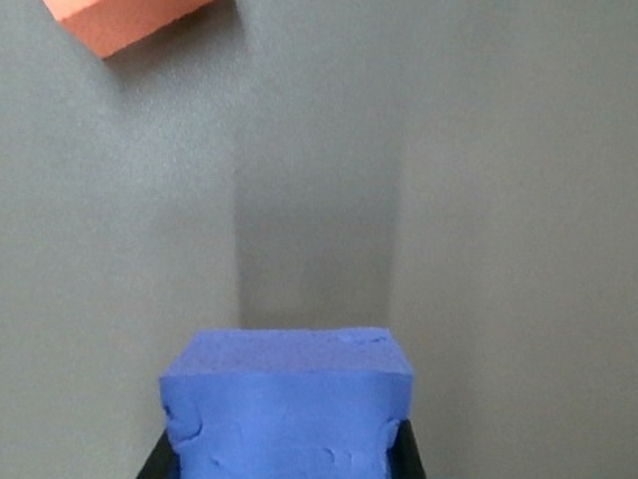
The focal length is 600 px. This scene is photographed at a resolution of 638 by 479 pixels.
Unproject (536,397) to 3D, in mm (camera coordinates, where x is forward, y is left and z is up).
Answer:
(267, -97, -70)

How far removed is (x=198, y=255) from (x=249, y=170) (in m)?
0.040

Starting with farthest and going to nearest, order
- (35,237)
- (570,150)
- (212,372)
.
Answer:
(570,150), (35,237), (212,372)

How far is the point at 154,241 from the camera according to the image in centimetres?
24.2

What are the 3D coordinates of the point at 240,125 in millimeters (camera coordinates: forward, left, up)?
(242, 32, 46)

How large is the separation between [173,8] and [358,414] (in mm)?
161

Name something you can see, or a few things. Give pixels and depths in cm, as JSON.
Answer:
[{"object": "purple block", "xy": [288, 465], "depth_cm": 13.8}]

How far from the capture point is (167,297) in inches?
9.64

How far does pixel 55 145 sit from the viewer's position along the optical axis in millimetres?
235

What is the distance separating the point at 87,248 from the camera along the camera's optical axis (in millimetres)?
240

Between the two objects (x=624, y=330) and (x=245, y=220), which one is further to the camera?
(x=624, y=330)

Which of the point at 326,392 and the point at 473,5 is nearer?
the point at 326,392

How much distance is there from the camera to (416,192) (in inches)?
9.94

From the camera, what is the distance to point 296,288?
9.87 inches

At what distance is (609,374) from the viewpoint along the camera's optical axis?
270 mm

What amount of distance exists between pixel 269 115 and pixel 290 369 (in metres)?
0.132

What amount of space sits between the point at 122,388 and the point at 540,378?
7.06 inches

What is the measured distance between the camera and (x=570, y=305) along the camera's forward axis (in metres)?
0.265
